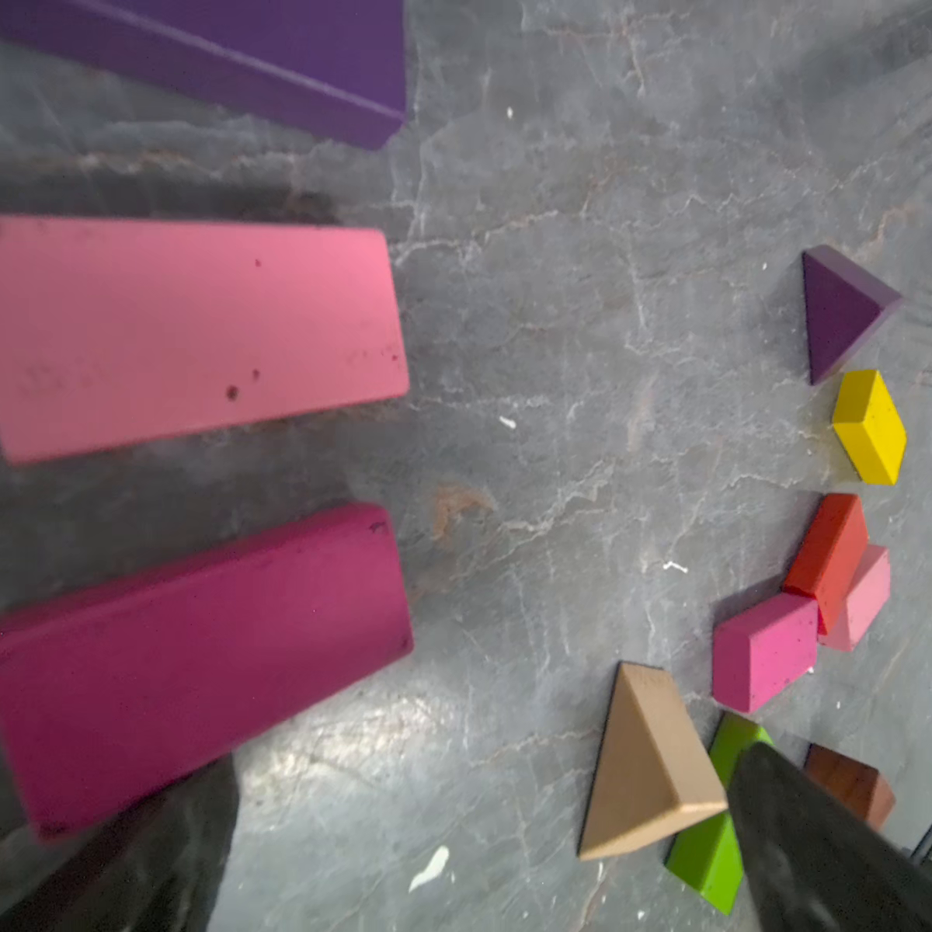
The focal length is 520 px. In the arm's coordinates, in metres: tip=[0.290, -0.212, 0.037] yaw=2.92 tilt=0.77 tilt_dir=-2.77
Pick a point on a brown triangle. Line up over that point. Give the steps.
Brown triangle: at (848, 781)
Going straight down, the gripper lands at: (395, 700)
Gap right in the image: about 0.233 m
Gap up in the image: about -0.100 m
Image right, in the arm's axes = (cos(yaw), sin(yaw)) = (cos(2.92), sin(2.92)) = (-0.976, 0.220)
Image up, in the arm's axes = (-sin(yaw), cos(yaw)) = (-0.220, -0.976)
Move = gap right * image right + gap up * image up = 0.233 * (-0.976, 0.220) + (-0.100) * (-0.220, -0.976) = (-0.205, 0.149) m
Goal = tip + move = (0.290, -0.212) + (-0.205, 0.149) = (0.085, -0.063) m
Distance to move = sqrt((-0.205)^2 + 0.149^2) = 0.253 m
Already lined up (within 0.02 m)? 0.253 >= 0.02, so no
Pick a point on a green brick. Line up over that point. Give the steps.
Green brick: at (712, 846)
Going straight down, the gripper lands at: (395, 700)
Gap right in the image: about 0.119 m
Gap up in the image: about -0.081 m
Image right, in the arm's axes = (cos(yaw), sin(yaw)) = (cos(2.92), sin(2.92)) = (-0.976, 0.220)
Image up, in the arm's axes = (-sin(yaw), cos(yaw)) = (-0.220, -0.976)
Move = gap right * image right + gap up * image up = 0.119 * (-0.976, 0.220) + (-0.081) * (-0.220, -0.976) = (-0.098, 0.105) m
Goal = tip + move = (0.290, -0.212) + (-0.098, 0.105) = (0.192, -0.107) m
Distance to move = sqrt((-0.098)^2 + 0.105^2) = 0.144 m
Already lined up (within 0.02 m)? 0.144 >= 0.02, so no
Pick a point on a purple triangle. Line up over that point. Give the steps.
Purple triangle: at (840, 310)
Going straight down, the gripper lands at: (395, 700)
Gap right in the image: about 0.213 m
Gap up in the image: about 0.107 m
Image right, in the arm's axes = (cos(yaw), sin(yaw)) = (cos(2.92), sin(2.92)) = (-0.976, 0.220)
Image up, in the arm's axes = (-sin(yaw), cos(yaw)) = (-0.220, -0.976)
Move = gap right * image right + gap up * image up = 0.213 * (-0.976, 0.220) + 0.107 * (-0.220, -0.976) = (-0.231, -0.058) m
Goal = tip + move = (0.290, -0.212) + (-0.231, -0.058) = (0.059, -0.270) m
Distance to move = sqrt((-0.231)^2 + (-0.058)^2) = 0.238 m
Already lined up (within 0.02 m)? 0.238 >= 0.02, so no
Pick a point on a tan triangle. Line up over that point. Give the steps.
Tan triangle: at (644, 766)
Going straight down, the gripper lands at: (395, 700)
Gap right in the image: about 0.072 m
Gap up in the image: about -0.034 m
Image right, in the arm's axes = (cos(yaw), sin(yaw)) = (cos(2.92), sin(2.92)) = (-0.976, 0.220)
Image up, in the arm's axes = (-sin(yaw), cos(yaw)) = (-0.220, -0.976)
Move = gap right * image right + gap up * image up = 0.072 * (-0.976, 0.220) + (-0.034) * (-0.220, -0.976) = (-0.063, 0.049) m
Goal = tip + move = (0.290, -0.212) + (-0.063, 0.049) = (0.227, -0.163) m
Distance to move = sqrt((-0.063)^2 + 0.049^2) = 0.080 m
Already lined up (within 0.02 m)? 0.080 >= 0.02, so no
